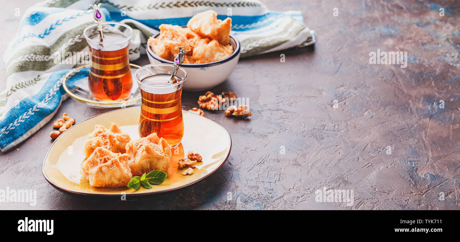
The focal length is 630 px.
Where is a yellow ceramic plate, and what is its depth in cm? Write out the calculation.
Location: (128, 122)
Opposite edges: (43, 162), (231, 144)
Span in pixels = √((231 - 43)² + (162 - 144)²) = 189 px
Real span ≈ 21.6 cm
Distance from the camera = focal length × real span / span in pixels = 630 × 21.6 / 189 = 72.0 cm
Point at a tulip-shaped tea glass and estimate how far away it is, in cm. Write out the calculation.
Location: (161, 102)
Opposite edges: (157, 64), (171, 146)
Span in pixels = √((171 - 157)² + (146 - 64)²) = 83 px
Real span ≈ 9.6 cm
Distance from the camera = focal length × real span / span in pixels = 630 × 9.6 / 83 = 72.9 cm
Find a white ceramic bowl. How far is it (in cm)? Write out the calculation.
Location: (205, 69)
Opposite edges: (151, 63), (235, 65)
Span in pixels = √((235 - 151)² + (65 - 63)²) = 84 px
Real span ≈ 11.4 cm
Distance from the camera = focal length × real span / span in pixels = 630 × 11.4 / 84 = 85.5 cm
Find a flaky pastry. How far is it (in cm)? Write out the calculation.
Location: (107, 168)
Opposite edges: (81, 165), (130, 172)
Span in pixels = √((130 - 81)² + (172 - 165)²) = 49 px
Real span ≈ 5.3 cm
Distance from the camera = focal length × real span / span in pixels = 630 × 5.3 / 49 = 68.1 cm
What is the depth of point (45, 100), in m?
0.823
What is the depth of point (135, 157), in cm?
69.8
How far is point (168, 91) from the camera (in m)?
0.717
